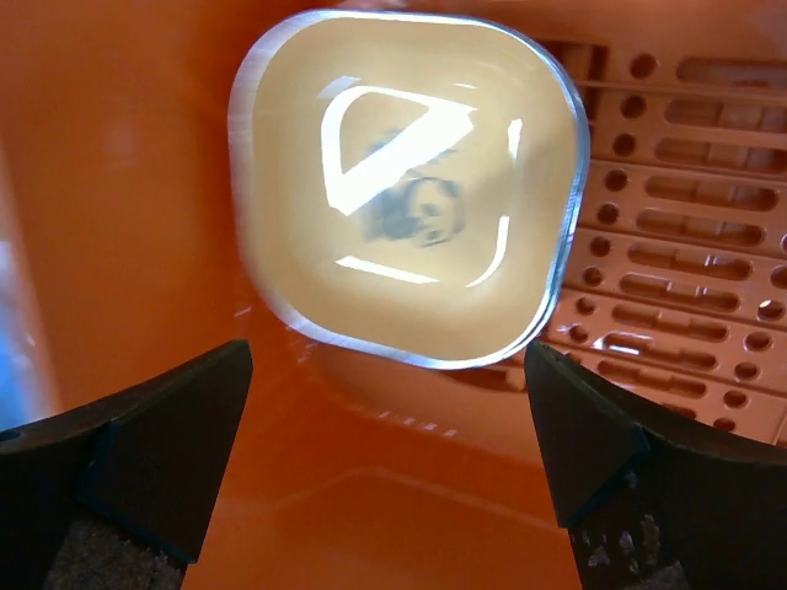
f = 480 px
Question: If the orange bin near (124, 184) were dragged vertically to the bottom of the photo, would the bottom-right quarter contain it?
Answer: no

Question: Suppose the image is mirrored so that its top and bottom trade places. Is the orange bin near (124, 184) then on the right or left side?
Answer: left

